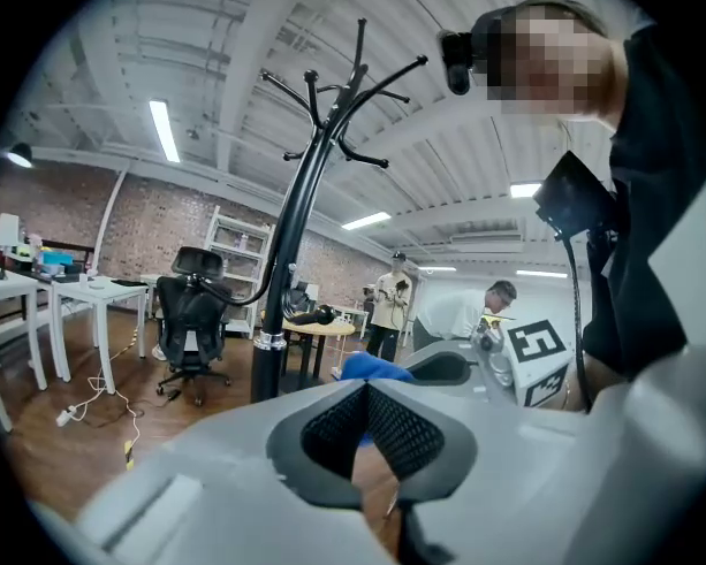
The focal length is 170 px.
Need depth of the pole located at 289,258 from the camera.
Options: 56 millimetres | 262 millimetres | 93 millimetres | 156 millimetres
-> 262 millimetres
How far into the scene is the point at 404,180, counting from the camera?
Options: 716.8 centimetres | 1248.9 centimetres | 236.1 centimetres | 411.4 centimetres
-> 236.1 centimetres
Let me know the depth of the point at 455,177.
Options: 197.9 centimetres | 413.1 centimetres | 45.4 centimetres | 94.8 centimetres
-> 197.9 centimetres
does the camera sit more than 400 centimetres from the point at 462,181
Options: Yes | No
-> No
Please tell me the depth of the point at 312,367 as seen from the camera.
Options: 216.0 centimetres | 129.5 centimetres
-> 216.0 centimetres
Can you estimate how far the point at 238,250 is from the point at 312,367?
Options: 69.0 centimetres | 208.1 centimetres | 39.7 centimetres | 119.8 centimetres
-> 208.1 centimetres
